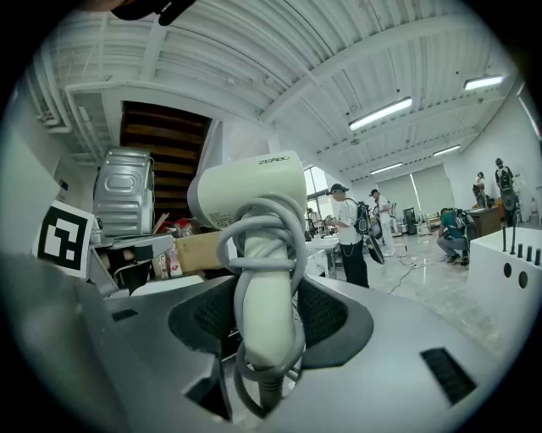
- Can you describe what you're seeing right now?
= I see a pale hair dryer with its cord wound around it held up close in front of me, with a bright white workshop-like room behind it where several people are standing or crouching and a silver case sits on the left.
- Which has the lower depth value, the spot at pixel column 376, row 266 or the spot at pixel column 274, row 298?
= spot at pixel column 274, row 298
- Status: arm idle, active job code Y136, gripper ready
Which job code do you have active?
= Y136
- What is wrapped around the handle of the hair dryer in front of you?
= Its own grey power cord is coiled around the handle.
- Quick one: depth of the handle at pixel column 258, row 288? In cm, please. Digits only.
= 7
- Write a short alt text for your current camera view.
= Fisheye view of a cord-wrapped hair dryer in a large white room with people in the background.
